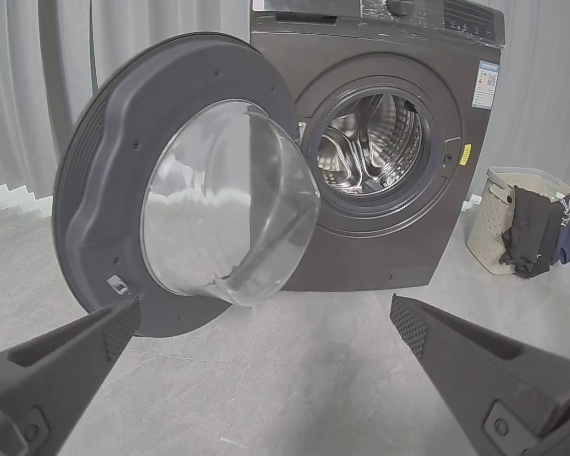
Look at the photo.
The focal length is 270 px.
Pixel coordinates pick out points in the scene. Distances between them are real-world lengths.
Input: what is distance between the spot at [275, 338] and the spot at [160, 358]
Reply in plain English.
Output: Best guess: 0.304m.
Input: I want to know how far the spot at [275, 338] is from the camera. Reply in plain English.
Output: Close to 0.722m.
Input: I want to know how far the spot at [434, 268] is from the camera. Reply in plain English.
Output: The spot at [434, 268] sits about 0.822m away.
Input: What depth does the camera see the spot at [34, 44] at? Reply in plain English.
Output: About 0.592m from the camera.
